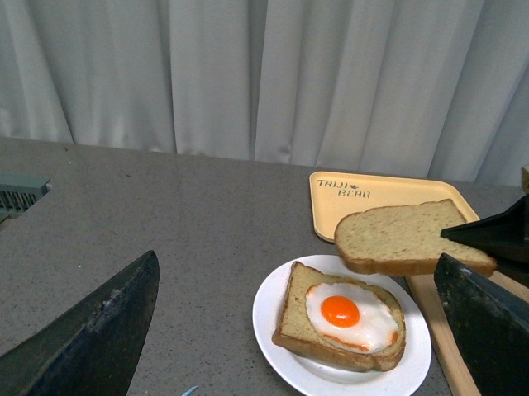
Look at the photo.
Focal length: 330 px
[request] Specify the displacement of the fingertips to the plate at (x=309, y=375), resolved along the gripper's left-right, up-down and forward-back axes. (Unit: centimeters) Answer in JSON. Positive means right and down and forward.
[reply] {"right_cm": 3.6, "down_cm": 24.0, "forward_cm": 11.7}
